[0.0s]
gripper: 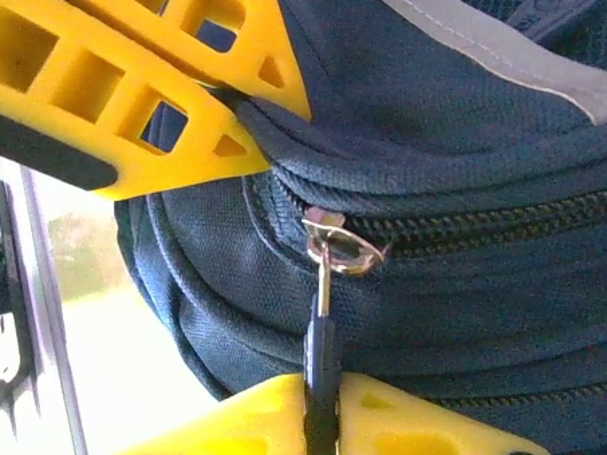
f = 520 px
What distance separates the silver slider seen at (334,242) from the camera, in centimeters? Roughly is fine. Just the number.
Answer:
9
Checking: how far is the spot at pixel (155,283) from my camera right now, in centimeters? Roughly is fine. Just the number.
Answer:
14
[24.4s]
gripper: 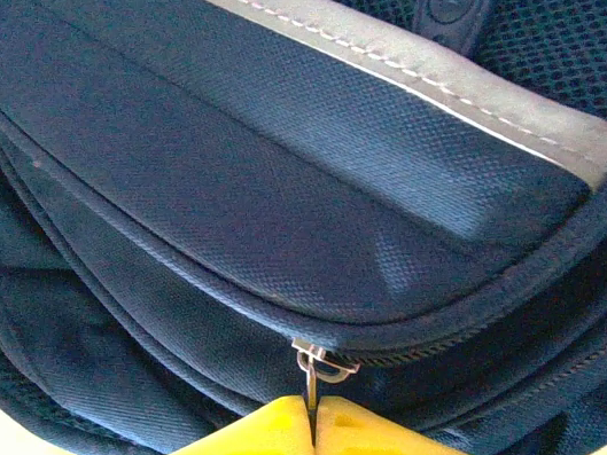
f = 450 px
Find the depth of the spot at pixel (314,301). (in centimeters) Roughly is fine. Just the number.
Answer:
10
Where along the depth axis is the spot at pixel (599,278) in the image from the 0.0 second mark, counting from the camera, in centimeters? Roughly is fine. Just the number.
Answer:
8
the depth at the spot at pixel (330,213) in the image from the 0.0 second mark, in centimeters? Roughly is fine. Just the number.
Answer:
9
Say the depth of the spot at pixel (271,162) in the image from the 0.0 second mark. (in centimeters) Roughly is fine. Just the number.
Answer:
9
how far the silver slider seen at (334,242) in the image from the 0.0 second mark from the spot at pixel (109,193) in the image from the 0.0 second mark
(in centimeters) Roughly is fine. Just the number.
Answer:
4
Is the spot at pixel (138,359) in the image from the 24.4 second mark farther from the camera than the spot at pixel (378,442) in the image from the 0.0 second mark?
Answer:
Yes.
